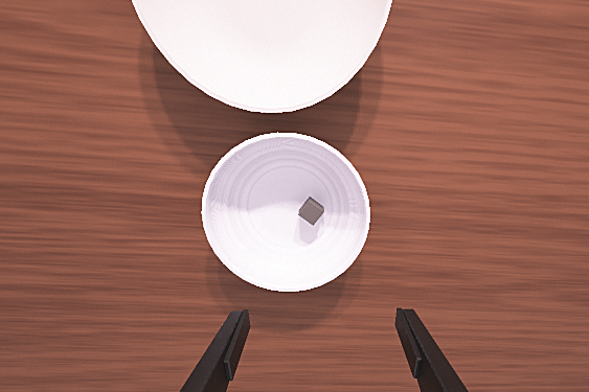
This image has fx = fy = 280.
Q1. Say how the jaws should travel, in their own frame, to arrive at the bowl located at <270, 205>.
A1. left: 0.05m; up: 0.01m; forward: 0.15m

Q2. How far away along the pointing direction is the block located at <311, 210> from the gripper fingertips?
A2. 0.13m

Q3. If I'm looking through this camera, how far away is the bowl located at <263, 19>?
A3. 0.21m

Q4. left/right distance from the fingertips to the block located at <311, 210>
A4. left: 0.01m

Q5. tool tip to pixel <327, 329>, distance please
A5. 0.21m

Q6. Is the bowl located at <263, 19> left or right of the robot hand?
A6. left

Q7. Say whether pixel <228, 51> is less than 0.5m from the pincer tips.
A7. yes

